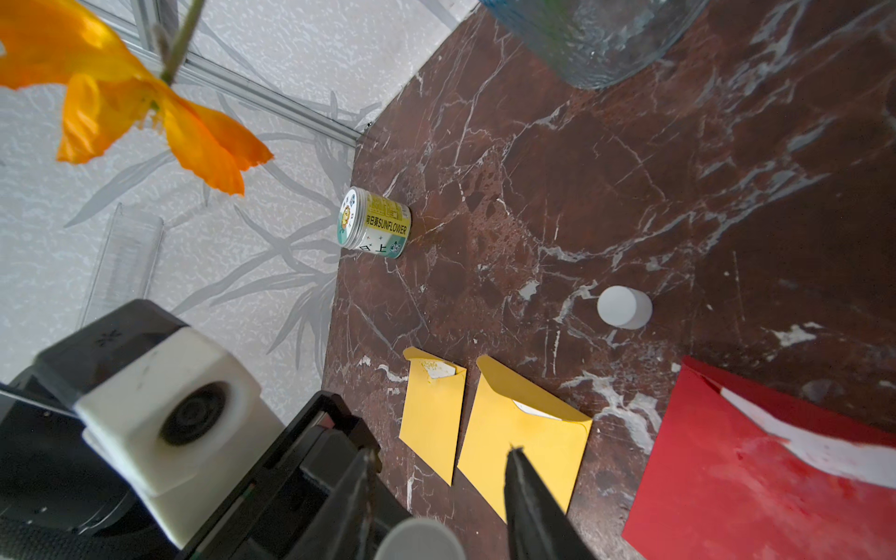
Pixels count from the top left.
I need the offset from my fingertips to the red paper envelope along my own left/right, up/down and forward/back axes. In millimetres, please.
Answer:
right: 153, down: 54 and forward: 27
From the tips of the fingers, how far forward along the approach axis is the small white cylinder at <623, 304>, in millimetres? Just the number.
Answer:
104
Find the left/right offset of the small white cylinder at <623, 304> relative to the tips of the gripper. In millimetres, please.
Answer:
right: 112
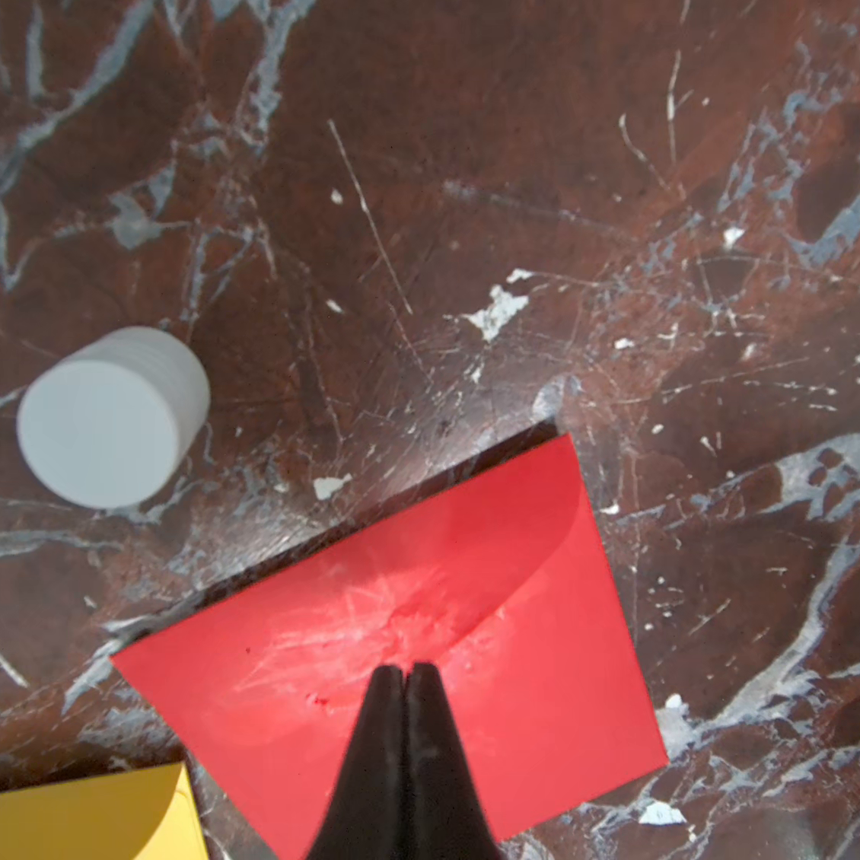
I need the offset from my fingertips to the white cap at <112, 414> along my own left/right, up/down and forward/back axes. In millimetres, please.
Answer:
left: 45, up: 51 and forward: 7
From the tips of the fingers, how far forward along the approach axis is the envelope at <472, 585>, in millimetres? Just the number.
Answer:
29
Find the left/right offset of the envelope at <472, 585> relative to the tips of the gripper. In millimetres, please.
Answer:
right: 16
